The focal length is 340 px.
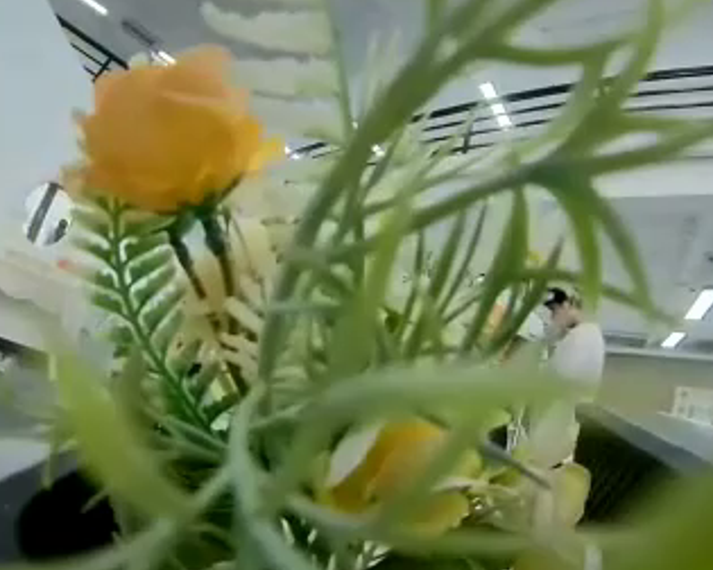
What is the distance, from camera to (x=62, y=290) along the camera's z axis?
2.35m

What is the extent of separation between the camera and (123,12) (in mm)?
4946

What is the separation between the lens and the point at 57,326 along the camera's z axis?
92.57 inches

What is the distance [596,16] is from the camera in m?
2.59

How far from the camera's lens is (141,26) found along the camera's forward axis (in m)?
5.26

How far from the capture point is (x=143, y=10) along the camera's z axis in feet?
16.19
